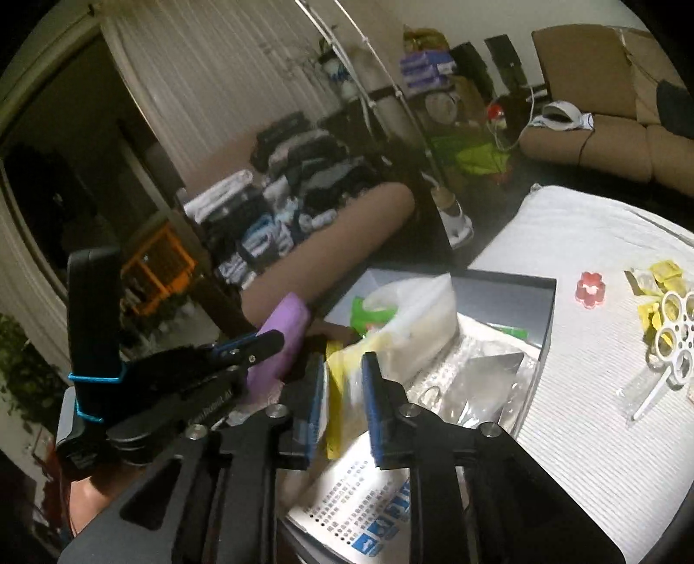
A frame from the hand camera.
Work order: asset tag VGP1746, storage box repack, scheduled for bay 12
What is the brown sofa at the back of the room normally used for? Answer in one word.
Sitting
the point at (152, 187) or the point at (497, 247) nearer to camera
point at (497, 247)
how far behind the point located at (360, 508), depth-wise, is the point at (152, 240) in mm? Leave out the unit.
2195
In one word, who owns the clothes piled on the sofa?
Unknown
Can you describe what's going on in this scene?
A black gripper is reaching over an open grey box that holds plastic bags, printed paper and other small items, set beside a white-covered surface. Another black device with blue bands is visible on the left. Behind them is a living room with brown sofas, one of them piled with clothes.
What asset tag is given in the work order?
VGP1746
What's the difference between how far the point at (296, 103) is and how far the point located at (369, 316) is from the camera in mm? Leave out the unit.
909
